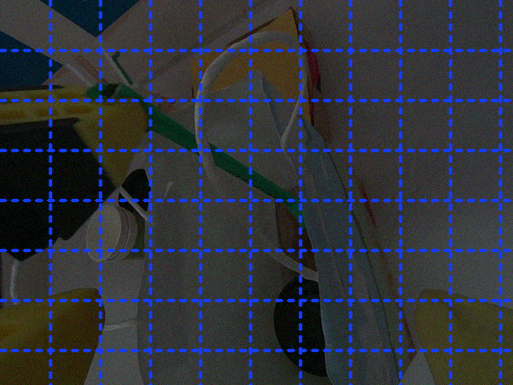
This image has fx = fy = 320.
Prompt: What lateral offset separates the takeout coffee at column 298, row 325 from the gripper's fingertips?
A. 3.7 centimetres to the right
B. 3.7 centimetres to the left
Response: A

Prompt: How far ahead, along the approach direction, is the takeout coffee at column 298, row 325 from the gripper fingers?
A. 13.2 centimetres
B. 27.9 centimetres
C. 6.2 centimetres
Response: A

